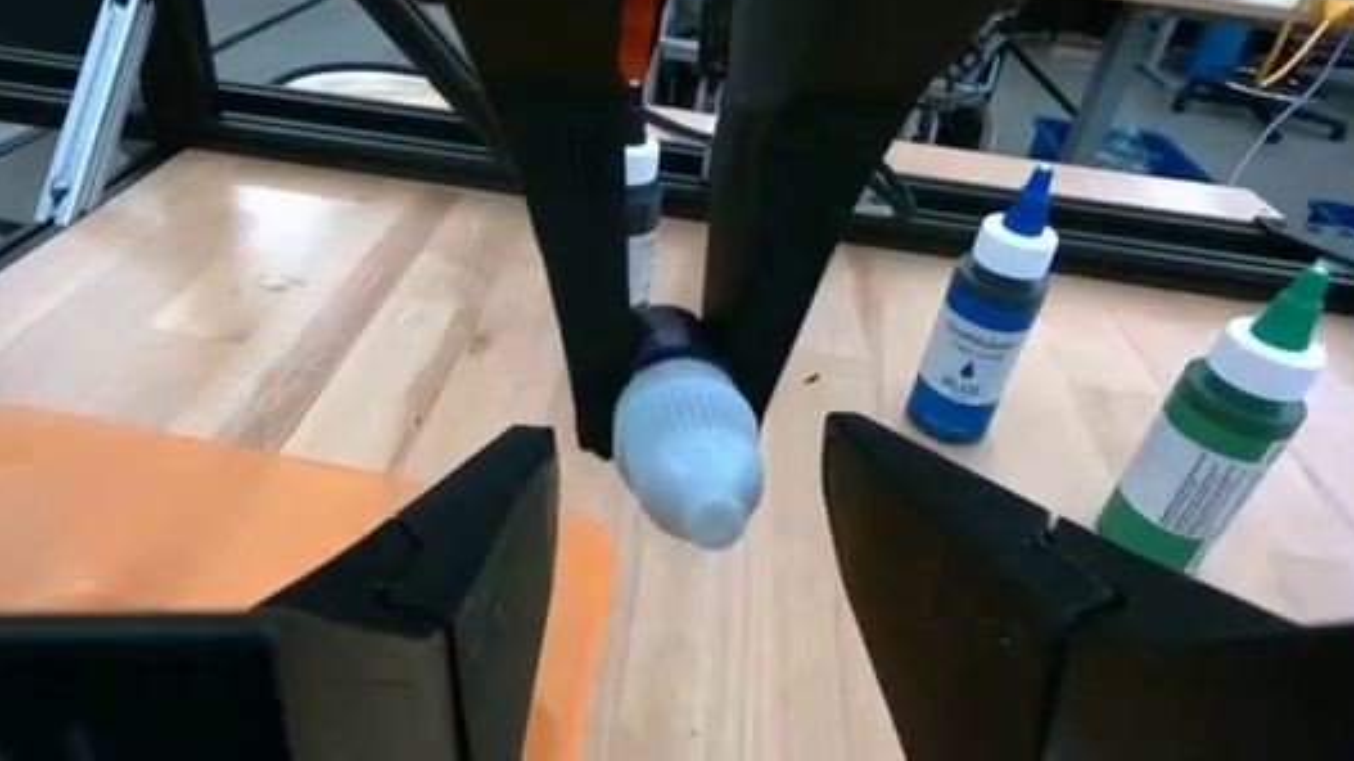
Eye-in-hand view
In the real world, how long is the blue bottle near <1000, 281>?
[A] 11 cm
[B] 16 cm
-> A
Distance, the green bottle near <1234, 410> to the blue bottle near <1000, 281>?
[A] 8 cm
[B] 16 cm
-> A
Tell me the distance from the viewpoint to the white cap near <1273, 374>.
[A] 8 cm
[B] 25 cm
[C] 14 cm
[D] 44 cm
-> B
